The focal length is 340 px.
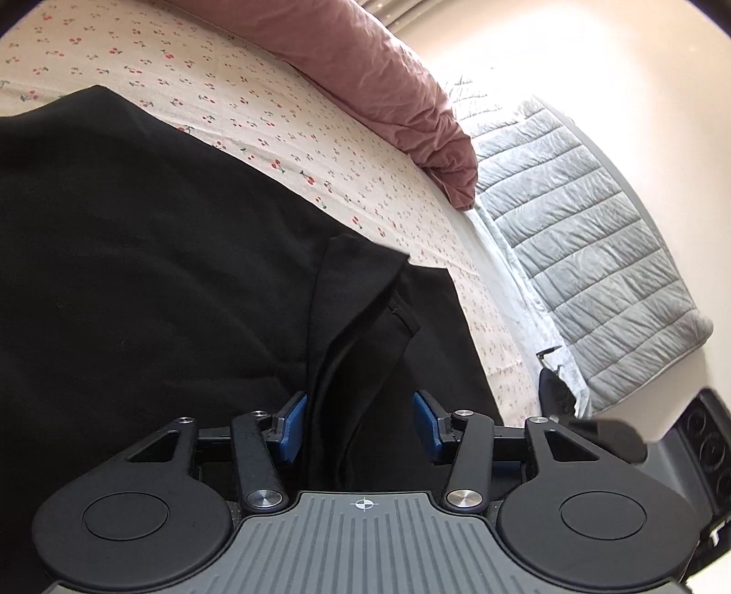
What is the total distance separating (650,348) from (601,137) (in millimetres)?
897

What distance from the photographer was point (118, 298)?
0.10 metres

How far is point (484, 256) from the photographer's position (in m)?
0.86

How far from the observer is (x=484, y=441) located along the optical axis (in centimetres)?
8.0

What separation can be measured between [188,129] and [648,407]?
1.31 m

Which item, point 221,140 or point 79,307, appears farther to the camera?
point 221,140

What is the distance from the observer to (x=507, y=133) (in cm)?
122.5

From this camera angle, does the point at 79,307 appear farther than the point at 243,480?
Yes

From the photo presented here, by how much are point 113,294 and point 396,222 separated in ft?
1.19

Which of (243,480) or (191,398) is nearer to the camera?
(243,480)

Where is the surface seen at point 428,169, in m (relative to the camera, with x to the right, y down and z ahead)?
(0.165, -0.403, 0.879)

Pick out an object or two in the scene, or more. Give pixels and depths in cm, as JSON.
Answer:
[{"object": "bed", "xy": [292, 137], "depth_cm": 30.9}]

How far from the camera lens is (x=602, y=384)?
893 mm

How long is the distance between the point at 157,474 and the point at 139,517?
14 millimetres

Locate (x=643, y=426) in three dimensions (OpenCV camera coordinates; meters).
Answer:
(0.923, 0.378, 0.817)

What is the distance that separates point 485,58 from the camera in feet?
4.52

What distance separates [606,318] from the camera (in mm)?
925

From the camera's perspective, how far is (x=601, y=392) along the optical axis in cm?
89.2
